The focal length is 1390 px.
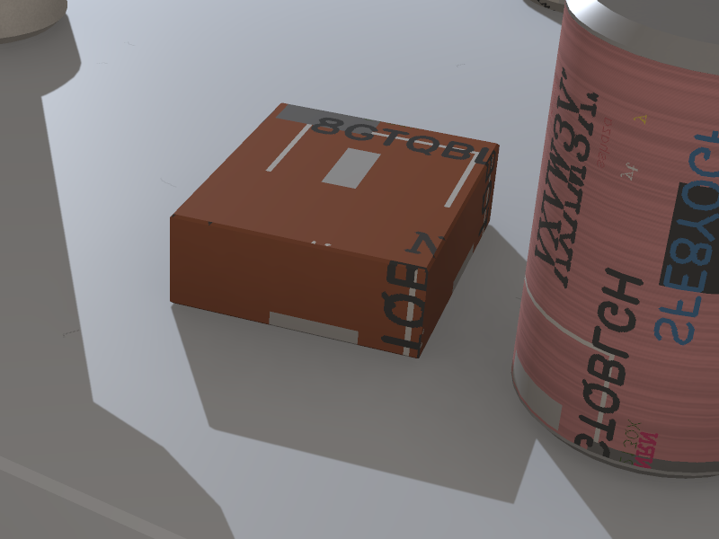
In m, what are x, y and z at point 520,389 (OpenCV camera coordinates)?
(0.041, 0.031, 0.353)

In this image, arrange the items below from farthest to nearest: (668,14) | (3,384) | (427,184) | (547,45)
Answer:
1. (547,45)
2. (427,184)
3. (3,384)
4. (668,14)

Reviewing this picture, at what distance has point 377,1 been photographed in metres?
0.629

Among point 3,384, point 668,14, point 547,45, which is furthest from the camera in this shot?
point 547,45

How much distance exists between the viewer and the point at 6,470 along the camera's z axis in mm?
325

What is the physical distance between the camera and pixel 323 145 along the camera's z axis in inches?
16.62

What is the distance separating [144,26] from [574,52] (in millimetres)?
312

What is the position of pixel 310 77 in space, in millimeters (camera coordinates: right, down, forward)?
(-19, -75, 544)

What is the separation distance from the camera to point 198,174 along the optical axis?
0.463 metres

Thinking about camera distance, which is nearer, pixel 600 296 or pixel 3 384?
pixel 600 296

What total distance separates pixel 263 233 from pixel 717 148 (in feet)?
0.428

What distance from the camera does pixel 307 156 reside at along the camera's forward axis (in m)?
0.415

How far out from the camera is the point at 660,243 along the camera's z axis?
11.96 inches

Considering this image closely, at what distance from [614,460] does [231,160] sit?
0.147 meters

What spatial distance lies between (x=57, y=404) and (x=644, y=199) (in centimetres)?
15.3

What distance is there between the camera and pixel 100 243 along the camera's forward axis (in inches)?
16.46

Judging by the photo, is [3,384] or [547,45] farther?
[547,45]

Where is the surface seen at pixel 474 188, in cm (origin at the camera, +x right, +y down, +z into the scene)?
(3.4, -2.4, 40.5)

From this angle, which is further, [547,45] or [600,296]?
[547,45]

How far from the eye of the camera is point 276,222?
377 millimetres

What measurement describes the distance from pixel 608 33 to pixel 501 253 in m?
0.143

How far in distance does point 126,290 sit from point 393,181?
3.27 inches

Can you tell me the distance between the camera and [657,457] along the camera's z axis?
330 millimetres
